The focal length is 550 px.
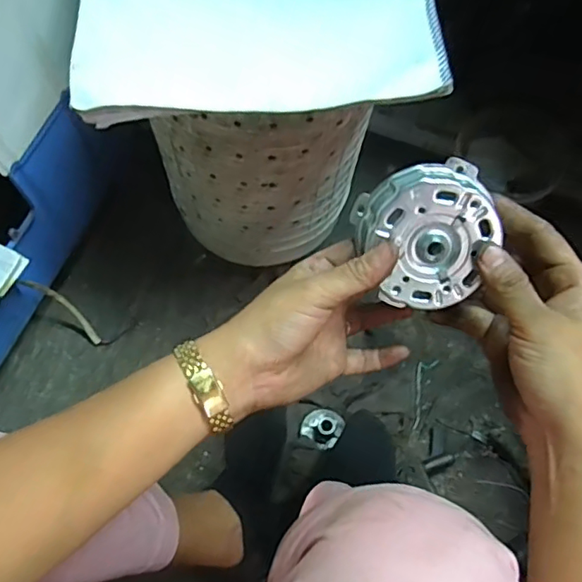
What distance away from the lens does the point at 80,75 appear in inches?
17.94

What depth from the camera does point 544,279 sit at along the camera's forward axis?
0.322 metres

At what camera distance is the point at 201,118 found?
0.510 m

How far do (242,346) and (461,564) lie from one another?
0.149 meters

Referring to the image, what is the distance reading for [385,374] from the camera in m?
0.728

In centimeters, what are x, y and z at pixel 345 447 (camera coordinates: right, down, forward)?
(6.6, 19.2, 66.2)

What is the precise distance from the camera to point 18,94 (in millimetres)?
592

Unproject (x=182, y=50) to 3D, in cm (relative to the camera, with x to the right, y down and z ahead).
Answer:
(-9.5, -20.8, 49.0)

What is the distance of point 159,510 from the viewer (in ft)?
1.603

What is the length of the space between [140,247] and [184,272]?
81mm

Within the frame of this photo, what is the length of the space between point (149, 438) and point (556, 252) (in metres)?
0.250

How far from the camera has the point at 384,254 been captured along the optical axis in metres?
0.311

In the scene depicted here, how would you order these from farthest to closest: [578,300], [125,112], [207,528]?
1. [207,528]
2. [125,112]
3. [578,300]

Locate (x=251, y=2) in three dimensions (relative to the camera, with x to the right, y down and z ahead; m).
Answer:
(-0.036, -0.258, 0.512)

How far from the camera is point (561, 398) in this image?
0.281 m

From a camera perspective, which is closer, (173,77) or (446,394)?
(173,77)

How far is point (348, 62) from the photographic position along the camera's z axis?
1.587 ft

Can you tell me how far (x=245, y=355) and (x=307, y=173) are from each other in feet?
1.105

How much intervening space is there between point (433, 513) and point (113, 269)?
695mm

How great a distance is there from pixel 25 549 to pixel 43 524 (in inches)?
0.52

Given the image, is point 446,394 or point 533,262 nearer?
point 533,262

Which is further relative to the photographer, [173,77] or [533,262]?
[173,77]

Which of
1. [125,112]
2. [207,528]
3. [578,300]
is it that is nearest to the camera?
[578,300]
